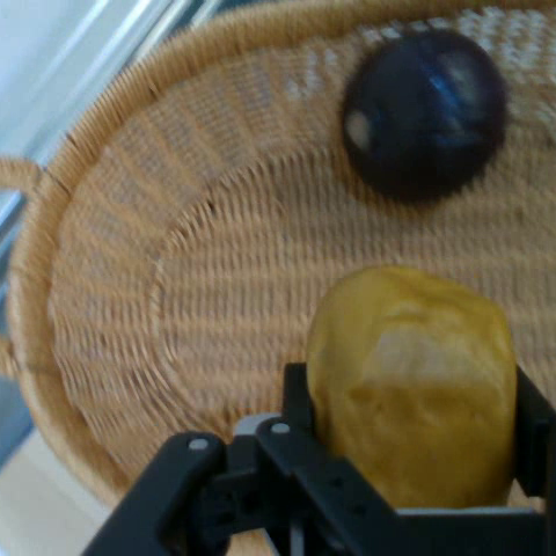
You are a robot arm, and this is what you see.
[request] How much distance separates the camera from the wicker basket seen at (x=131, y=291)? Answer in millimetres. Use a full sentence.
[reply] From the lens, the wicker basket seen at (x=131, y=291) is about 383mm away.
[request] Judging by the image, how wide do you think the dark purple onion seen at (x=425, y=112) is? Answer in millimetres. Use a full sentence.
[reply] Measured across, the dark purple onion seen at (x=425, y=112) comes to 78mm.
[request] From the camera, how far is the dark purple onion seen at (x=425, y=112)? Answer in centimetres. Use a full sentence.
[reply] Measured from the camera, the dark purple onion seen at (x=425, y=112) is 31.5cm away.
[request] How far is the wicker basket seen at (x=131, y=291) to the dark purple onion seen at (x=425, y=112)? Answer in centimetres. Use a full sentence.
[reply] As the crow flies, the wicker basket seen at (x=131, y=291) to the dark purple onion seen at (x=425, y=112) is 18.0cm.
